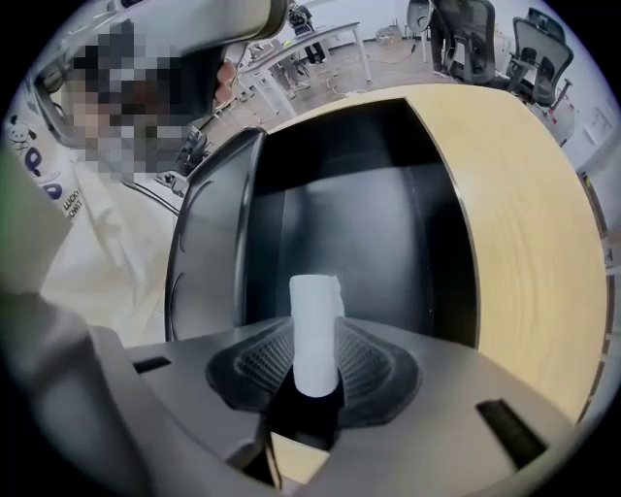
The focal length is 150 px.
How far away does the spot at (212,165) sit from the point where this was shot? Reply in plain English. The spot at (212,165) appears at a camera distance of 0.135 meters.
